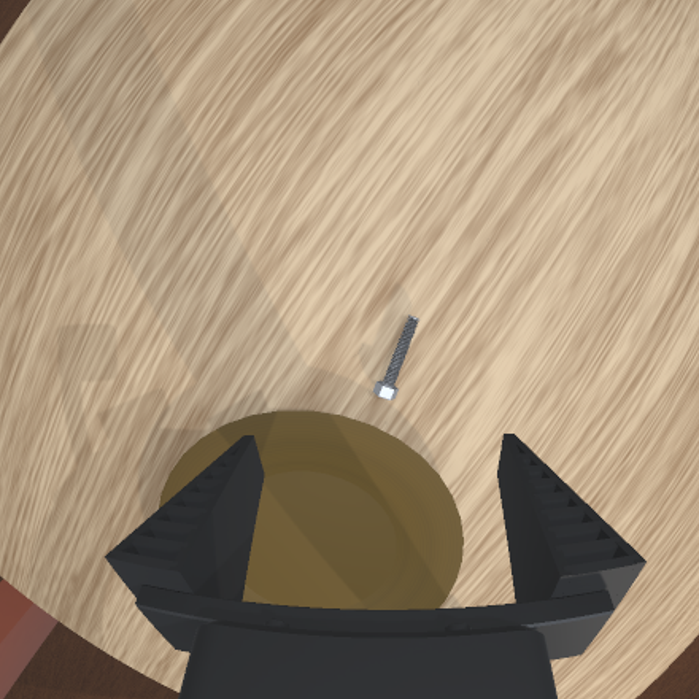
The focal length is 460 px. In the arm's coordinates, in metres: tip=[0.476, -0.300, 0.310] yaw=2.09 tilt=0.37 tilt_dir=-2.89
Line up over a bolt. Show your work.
Bolt: at (396, 363)
Where the gripper would land: (362, 341)
Error right in the image ≈ 0.025 m
Error up in the image ≈ -0.014 m
Image right, in the arm's axes = (cos(yaw), sin(yaw)) = (cos(2.09), sin(2.09)) = (-0.496, 0.868)
Image up, in the arm's axes = (-sin(yaw), cos(yaw)) = (-0.868, -0.496)
Move = error right · image right + error up · image up = 0.025 · (-0.496, 0.868) + (-0.014) · (-0.868, -0.496) = (0.000, 0.029) m
New position = tip + move = (0.476, -0.300) + (0.000, 0.029) = (0.476, -0.271) m
Length of the move = √(0.000² + 0.029²) = 0.029 m
Lined up to begin with (within 0.02 m)? 0.029 ≥ 0.02, so no
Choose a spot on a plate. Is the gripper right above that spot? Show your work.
Plate: at (339, 513)
Where the gripper would land: (362, 341)
Error right in the image ≈ -0.024 m
Error up in the image ≈ -0.143 m
Image right, in the arm's axes = (cos(yaw), sin(yaw)) = (cos(2.09), sin(2.09)) = (-0.496, 0.868)
Image up, in the arm's axes = (-sin(yaw), cos(yaw)) = (-0.868, -0.496)
Move = error right · image right + error up · image up = -0.024 · (-0.496, 0.868) + (-0.143) · (-0.868, -0.496) = (0.136, 0.050) m
New position = tip + move = (0.476, -0.300) + (0.136, 0.050) = (0.612, -0.250) m
Length of the move = √(0.136² + 0.050²) = 0.145 m
Lined up (within 0.02 m)? 0.145 ≥ 0.02, so no
